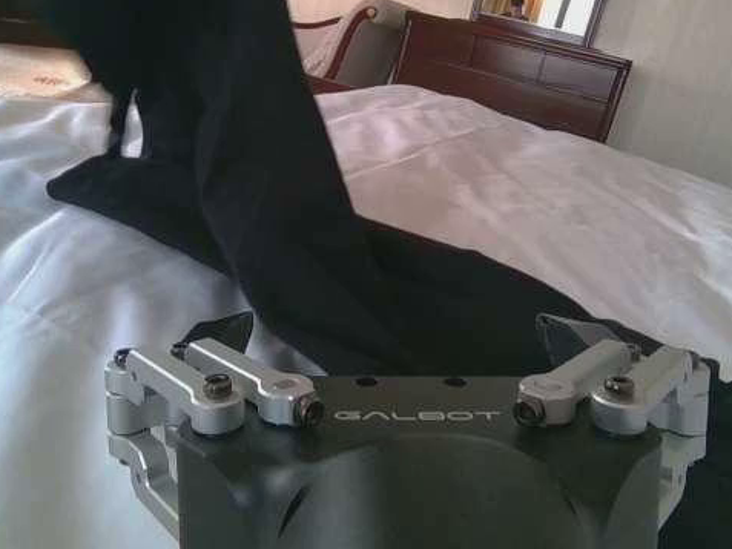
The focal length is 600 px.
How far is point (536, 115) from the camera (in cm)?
300.4
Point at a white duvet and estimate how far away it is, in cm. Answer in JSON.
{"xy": [8, 309], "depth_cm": 29.3}
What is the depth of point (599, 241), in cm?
64.8
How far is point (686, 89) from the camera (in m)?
3.131
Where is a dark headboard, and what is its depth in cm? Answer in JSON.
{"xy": [547, 83], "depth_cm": 295.7}
